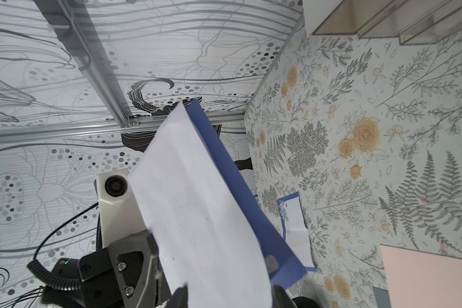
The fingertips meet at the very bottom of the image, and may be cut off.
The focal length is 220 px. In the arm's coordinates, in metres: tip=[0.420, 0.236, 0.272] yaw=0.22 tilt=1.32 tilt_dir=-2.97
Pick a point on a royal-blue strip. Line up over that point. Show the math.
Royal-blue strip: at (240, 189)
Where the gripper would land: (294, 283)
Error right in the picture: about -0.036 m
Error up in the picture: about 0.031 m
Picture right, in the arm's axes = (cos(yaw), sin(yaw)) = (cos(0.22), sin(0.22)) = (0.976, 0.218)
Picture up, in the arm's axes = (-sin(yaw), cos(yaw)) = (-0.218, 0.976)
Move = error right * picture right + error up * picture up = -0.036 * (0.976, 0.218) + 0.031 * (-0.218, 0.976) = (-0.042, 0.022) m
Target = tip + move = (0.420, 0.236) + (-0.042, 0.022) = (0.378, 0.258) m
Distance to move = sqrt((-0.042)^2 + 0.022^2) = 0.047 m
Lined up to begin with (within 0.02 m)? 0.047 >= 0.02, so no
